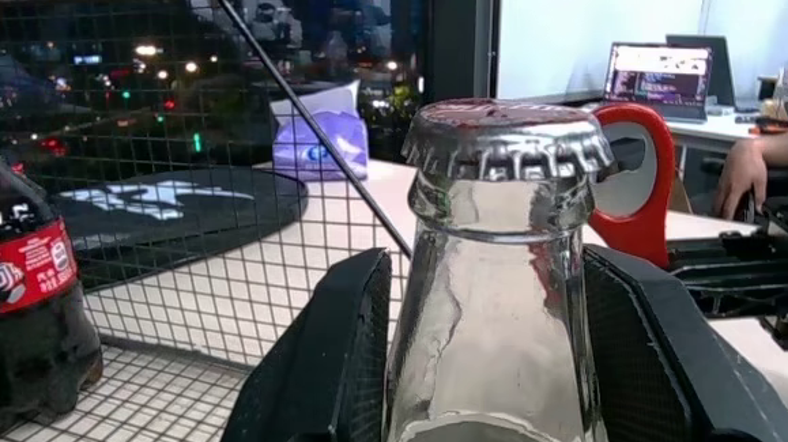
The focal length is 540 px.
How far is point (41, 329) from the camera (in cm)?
25.0
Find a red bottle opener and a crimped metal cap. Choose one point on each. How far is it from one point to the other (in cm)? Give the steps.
Red bottle opener: pixel (636, 233), depth: about 20.5 cm
Crimped metal cap: pixel (467, 138), depth: about 7.9 cm
Gap in the image plane: about 7.4 cm
Depth gap = 20.5 - 7.9 = 12.6 cm
Straight-line distance = sqrt(gap in the image plane^2 + depth gap^2) = sqrt(7.4^2 + 12.6^2) = 14.6 cm
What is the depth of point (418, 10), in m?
1.047
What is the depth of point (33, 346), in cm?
24.7
